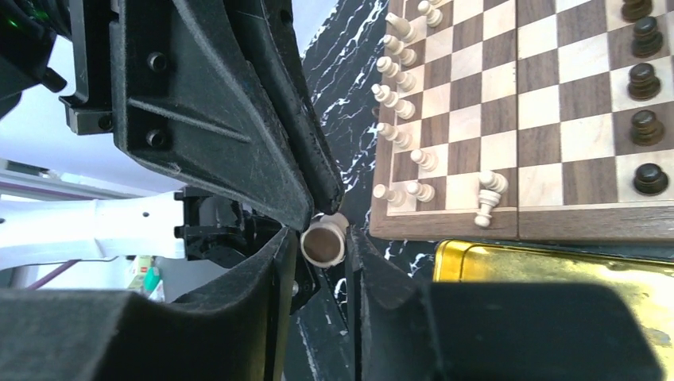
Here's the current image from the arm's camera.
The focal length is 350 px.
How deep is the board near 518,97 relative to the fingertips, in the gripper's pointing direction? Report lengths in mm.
150 mm.
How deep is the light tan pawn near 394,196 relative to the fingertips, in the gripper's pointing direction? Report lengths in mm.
124 mm.
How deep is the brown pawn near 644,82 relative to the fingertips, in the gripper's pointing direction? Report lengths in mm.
94 mm.
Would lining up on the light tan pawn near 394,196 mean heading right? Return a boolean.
True
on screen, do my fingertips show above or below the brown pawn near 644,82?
Below.
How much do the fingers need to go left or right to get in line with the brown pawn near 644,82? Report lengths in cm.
19.0 cm to the right.
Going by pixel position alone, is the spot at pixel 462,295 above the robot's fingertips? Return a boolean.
False.
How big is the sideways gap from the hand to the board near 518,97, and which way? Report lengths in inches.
6.1 in to the right.
